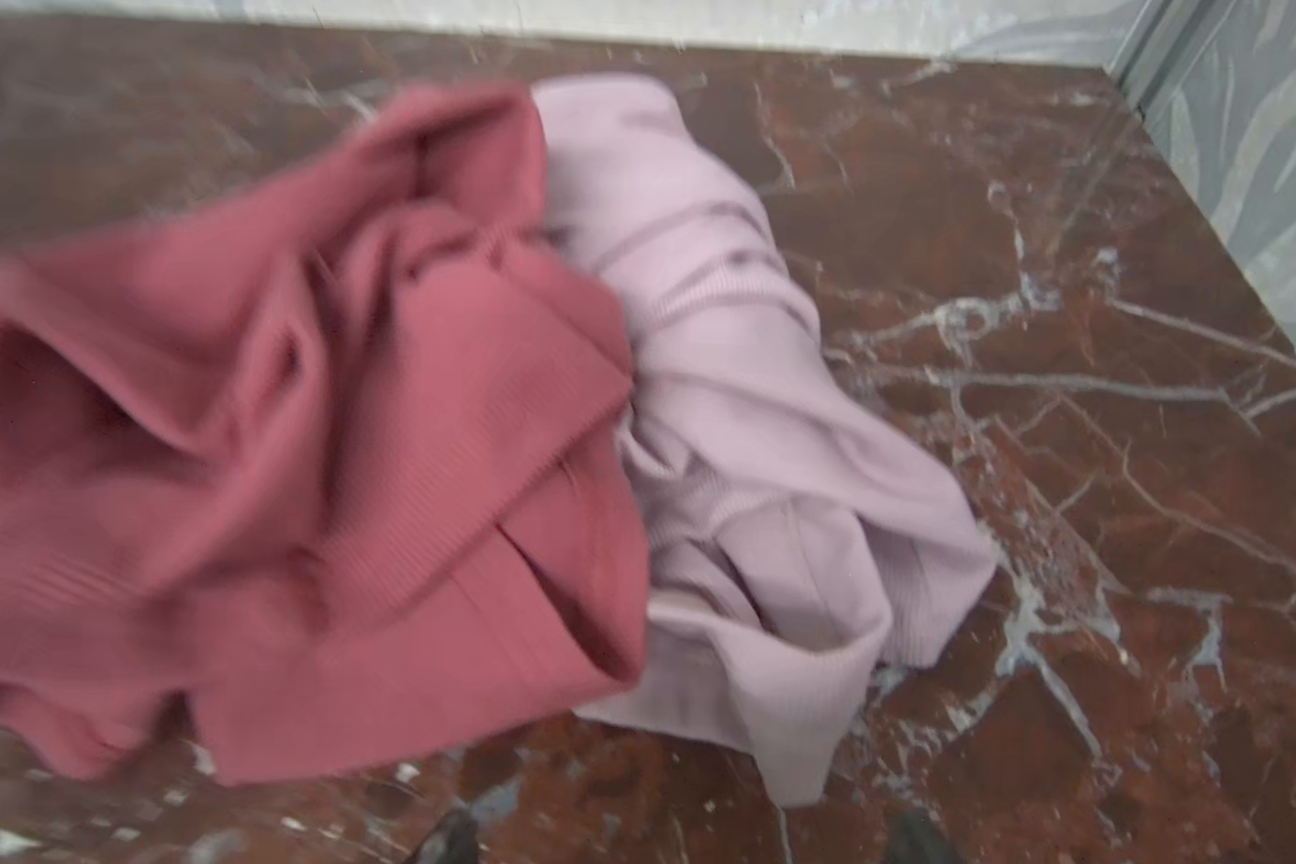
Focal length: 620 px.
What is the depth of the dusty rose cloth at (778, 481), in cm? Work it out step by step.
True size ≈ 18.0 cm
Opposite edges: (757, 199), (803, 803)
Apparent size = √((803 − 757)² + (803 − 199)²) = 606 px
Depth = focal length × true size ÷ apparent size = 620 × 18.0 ÷ 606 = 18.4 cm
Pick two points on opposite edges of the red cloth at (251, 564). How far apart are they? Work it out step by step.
True size ≈ 13.6 cm
Opposite edges: (142, 224), (318, 773)
Apparent size = √((318 − 142)² + (773 − 224)²) = 577 px
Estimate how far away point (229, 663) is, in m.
0.128
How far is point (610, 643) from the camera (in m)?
0.151
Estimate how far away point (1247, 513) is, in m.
0.230
